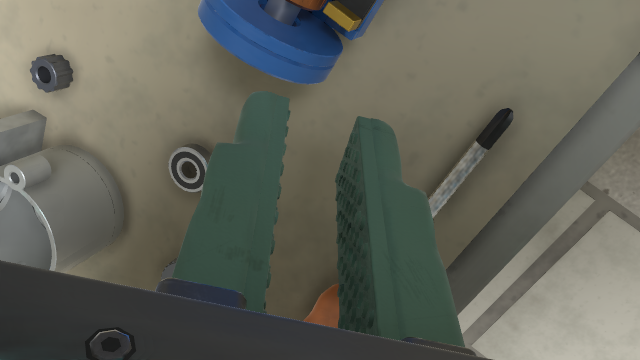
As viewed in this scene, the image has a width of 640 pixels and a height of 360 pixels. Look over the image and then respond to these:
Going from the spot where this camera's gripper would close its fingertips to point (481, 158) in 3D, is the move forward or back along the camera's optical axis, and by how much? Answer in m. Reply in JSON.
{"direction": "forward", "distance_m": 0.060}

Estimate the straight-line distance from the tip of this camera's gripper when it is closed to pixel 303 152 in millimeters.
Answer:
95

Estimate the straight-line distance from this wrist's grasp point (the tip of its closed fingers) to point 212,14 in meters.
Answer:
0.049

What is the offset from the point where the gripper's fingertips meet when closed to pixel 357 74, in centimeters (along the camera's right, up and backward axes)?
(1.6, 3.0, -7.5)

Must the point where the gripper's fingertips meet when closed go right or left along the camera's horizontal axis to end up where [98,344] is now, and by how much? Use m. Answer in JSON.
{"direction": "left", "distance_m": 0.020}

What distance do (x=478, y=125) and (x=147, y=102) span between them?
0.149 metres

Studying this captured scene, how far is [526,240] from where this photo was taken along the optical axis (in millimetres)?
237

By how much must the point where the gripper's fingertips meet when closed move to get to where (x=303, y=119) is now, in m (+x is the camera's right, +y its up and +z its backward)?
(-0.005, 0.014, -0.090)

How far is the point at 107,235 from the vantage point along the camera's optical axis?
290 millimetres

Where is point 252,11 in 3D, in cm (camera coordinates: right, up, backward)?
(-2.0, 4.9, -17.0)

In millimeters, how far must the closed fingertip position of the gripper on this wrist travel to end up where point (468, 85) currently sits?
86

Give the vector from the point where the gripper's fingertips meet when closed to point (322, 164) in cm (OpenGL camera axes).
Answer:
(0.3, -0.4, -9.4)

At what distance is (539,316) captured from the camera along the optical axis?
1161 millimetres

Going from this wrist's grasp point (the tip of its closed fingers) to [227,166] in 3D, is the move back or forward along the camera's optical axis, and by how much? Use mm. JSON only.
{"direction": "back", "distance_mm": 41}

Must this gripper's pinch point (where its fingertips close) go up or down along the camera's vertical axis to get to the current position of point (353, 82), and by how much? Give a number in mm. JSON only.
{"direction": "up", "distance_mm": 28}

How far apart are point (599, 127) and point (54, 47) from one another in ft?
0.796

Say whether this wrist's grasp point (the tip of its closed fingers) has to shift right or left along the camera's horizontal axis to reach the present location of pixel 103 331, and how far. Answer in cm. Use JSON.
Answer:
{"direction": "left", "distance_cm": 2.0}

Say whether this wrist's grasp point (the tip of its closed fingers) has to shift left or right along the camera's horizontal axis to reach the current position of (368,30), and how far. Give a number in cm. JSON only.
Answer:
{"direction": "right", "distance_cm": 2.0}

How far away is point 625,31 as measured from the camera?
189 mm

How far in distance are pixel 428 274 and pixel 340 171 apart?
57 mm
